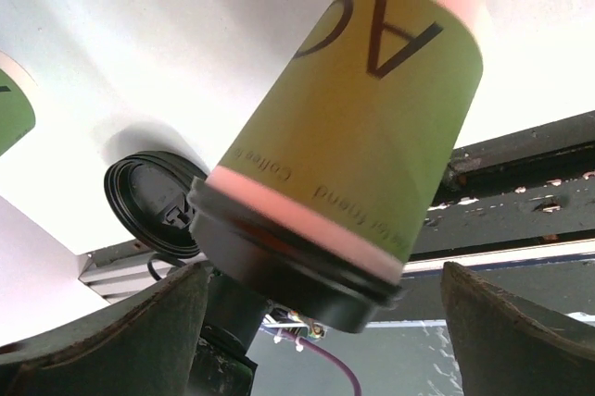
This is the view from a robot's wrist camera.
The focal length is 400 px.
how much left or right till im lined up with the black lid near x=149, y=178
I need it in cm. left 13.5 centimeters
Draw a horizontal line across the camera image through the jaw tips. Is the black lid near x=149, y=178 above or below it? above
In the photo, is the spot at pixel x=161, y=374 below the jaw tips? yes
